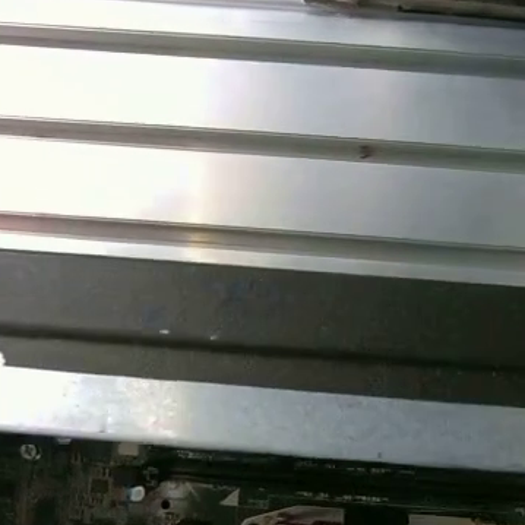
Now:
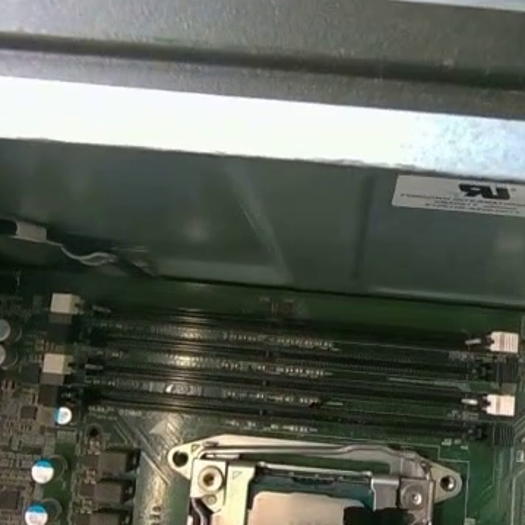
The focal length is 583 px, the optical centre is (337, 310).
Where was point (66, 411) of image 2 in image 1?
[140, 489]
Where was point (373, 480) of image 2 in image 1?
out of view
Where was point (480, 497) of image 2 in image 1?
out of view
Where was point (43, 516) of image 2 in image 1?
out of view
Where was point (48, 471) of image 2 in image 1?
out of view
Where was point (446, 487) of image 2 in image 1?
out of view
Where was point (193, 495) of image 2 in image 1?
out of view
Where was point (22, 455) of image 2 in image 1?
out of view
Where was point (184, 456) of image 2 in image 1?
out of view
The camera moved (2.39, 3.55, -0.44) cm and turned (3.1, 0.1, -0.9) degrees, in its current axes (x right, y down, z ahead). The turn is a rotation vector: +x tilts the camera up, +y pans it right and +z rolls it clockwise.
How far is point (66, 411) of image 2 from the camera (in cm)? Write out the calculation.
Same point in image 1: (140, 489)
Lens distortion: small
With the camera's turn undone = (140, 489) rotated by (-3.1, -0.1, 0.9) degrees = (132, 521)
Disparity in y = 521 - 411 = 110 px
Pixels from centre = 521 - 310 = 211 px
Depth = (focal length · move down - pixels from centre · move ahead) / disparity = (583 · 3.55 - 211 · (-0.44)) / 110 = (2069.65 - (-92.84)) / 110 = 2162.49 / 110 = 19.7 cm
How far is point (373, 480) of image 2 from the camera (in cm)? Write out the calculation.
Same point in image 1: out of view, so can't triangulate
Depth by eye ≈ 19.5 cm
